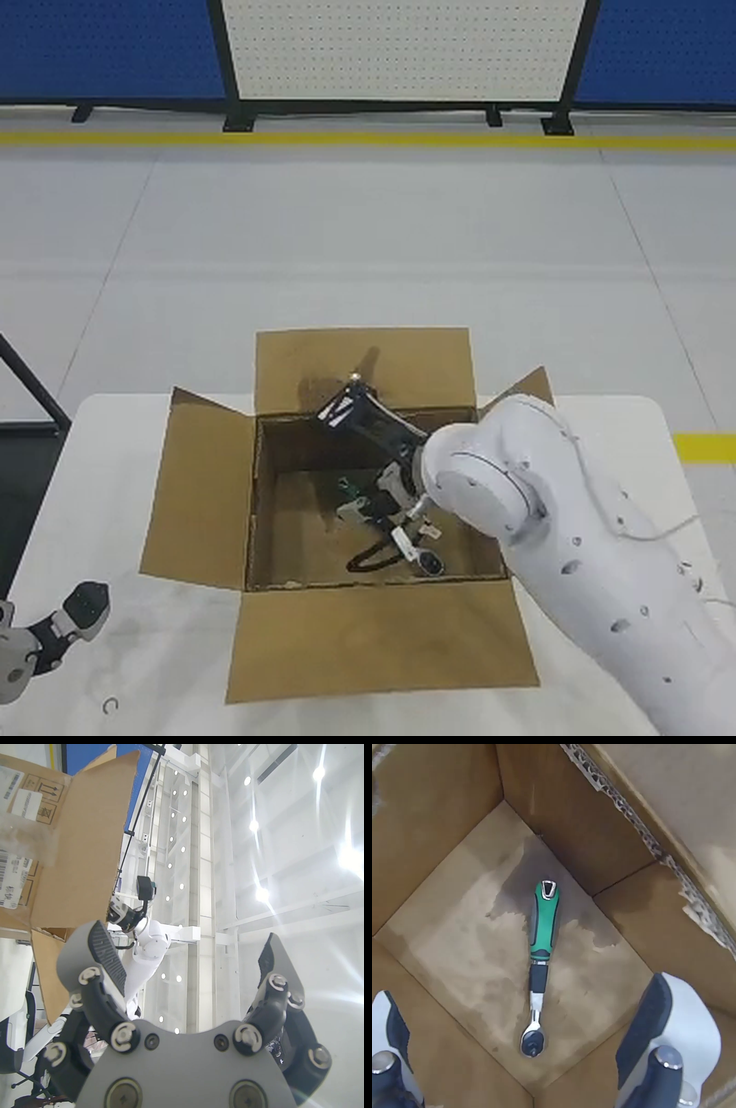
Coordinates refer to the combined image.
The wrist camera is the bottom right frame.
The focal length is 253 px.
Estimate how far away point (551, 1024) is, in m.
0.313
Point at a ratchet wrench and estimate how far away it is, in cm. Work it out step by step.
Position in the image: (537, 962)
Opposite edges: (532, 1057), (548, 879)
Size in the image = sqrt((548 - 532)^2 + (1057 - 879)^2) = 179 px
Actual size: about 20.4 cm
Distance = focal length * actual size / size in the image = 253 * 20.4 / 179 = 28.8 cm
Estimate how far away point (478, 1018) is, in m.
0.313
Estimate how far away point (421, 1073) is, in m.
0.205
